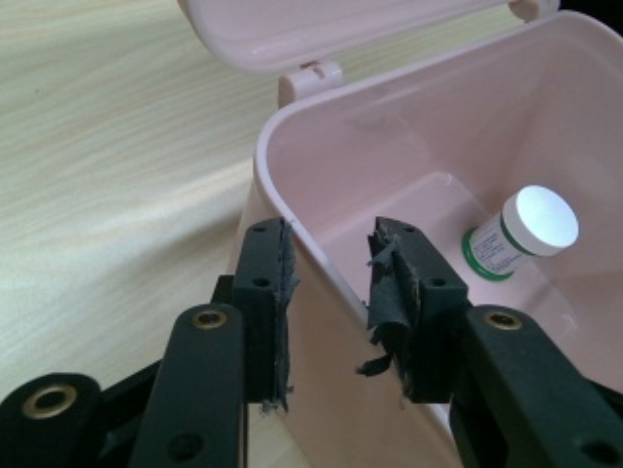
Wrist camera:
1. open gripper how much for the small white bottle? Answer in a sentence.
For the small white bottle, the width is 3.5 centimetres.
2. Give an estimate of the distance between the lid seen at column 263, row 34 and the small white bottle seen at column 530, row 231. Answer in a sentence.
Taking depth into account, the lid seen at column 263, row 34 and the small white bottle seen at column 530, row 231 are 18.4 centimetres apart.
